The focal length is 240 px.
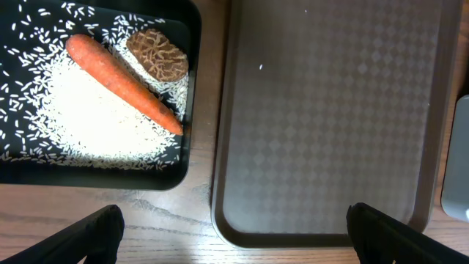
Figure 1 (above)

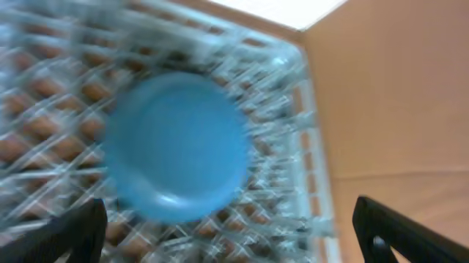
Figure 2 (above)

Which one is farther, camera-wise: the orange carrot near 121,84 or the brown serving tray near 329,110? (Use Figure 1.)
the brown serving tray
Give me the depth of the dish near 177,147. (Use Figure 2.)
about 27.6 cm
